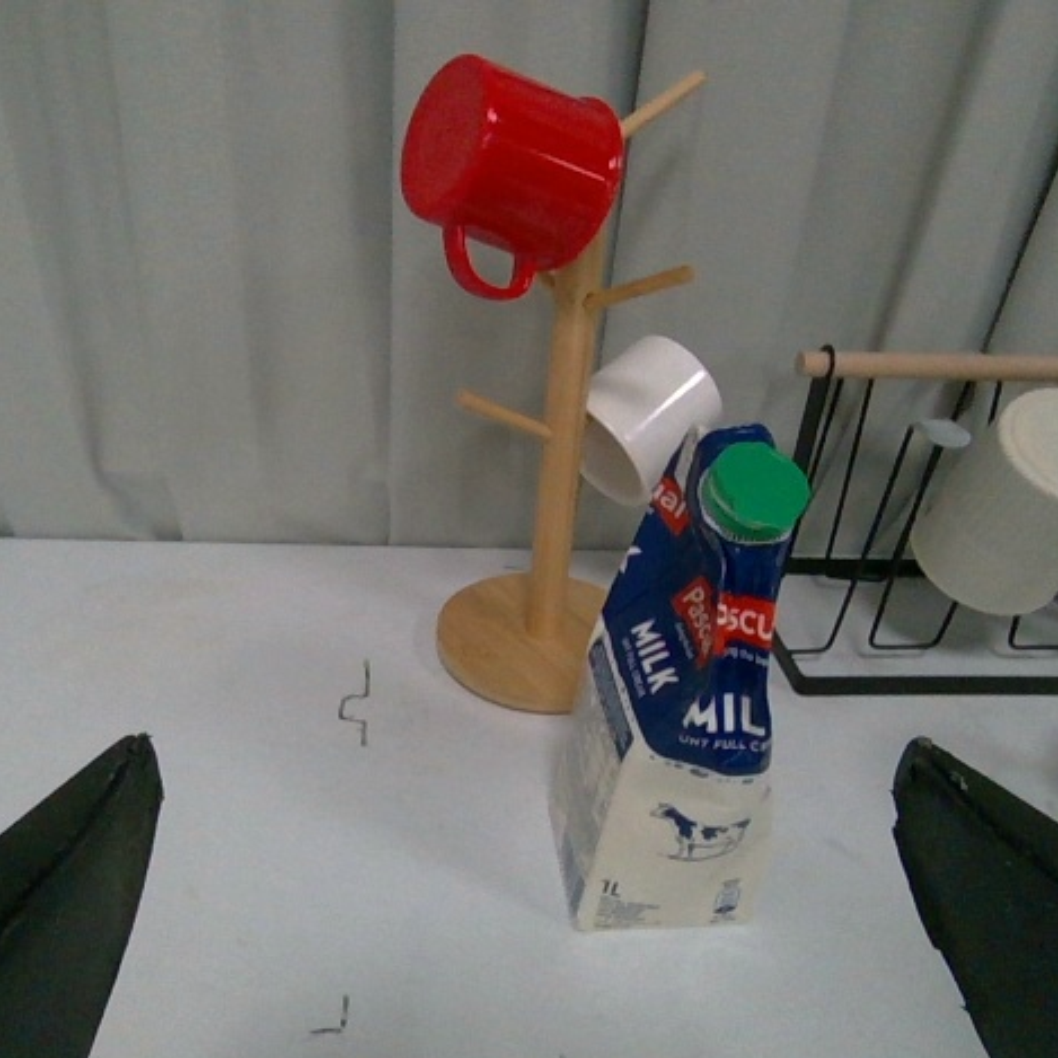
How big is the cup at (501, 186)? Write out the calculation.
Real size ≈ 8.3 cm
Endpoints: (465, 288), (539, 85)
Apparent size = √((539 − 465)² + (288 − 85)²) = 216 px
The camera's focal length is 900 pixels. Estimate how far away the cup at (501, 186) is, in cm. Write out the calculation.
Distance = focal length × real size / apparent size = 900 × 8.3 / 216 = 34.6 cm
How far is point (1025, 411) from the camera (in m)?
0.430
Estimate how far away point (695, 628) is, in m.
0.326
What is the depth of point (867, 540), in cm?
56.9
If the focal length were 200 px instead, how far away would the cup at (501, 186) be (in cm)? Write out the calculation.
Distance = focal length × real size / apparent size = 200 × 8.3 / 216 = 7.7 cm
